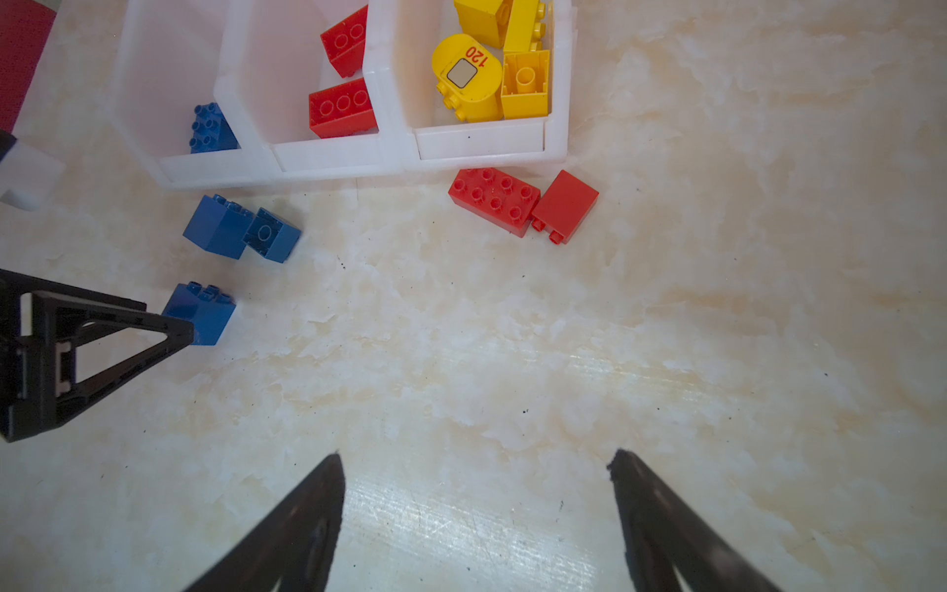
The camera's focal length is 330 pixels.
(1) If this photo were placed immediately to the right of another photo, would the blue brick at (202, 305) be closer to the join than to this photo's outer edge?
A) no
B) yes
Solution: B) yes
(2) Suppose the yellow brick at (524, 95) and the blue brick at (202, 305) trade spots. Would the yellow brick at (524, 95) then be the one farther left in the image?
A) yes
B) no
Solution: A) yes
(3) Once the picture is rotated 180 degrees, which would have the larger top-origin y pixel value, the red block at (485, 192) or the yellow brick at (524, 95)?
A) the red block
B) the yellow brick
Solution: B) the yellow brick
